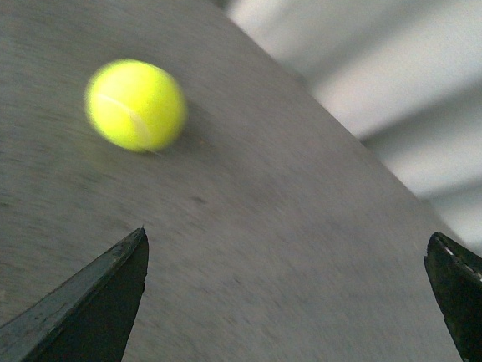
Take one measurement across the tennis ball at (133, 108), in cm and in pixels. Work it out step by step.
True span ≈ 7.1 cm
Endpoints: (118, 146), (152, 65)
Span in the image = sqrt((152 - 118)^2 + (146 - 65)^2) = 88 px
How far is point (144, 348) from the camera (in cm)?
23.9
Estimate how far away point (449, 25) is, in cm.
33.8
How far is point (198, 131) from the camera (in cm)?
34.3
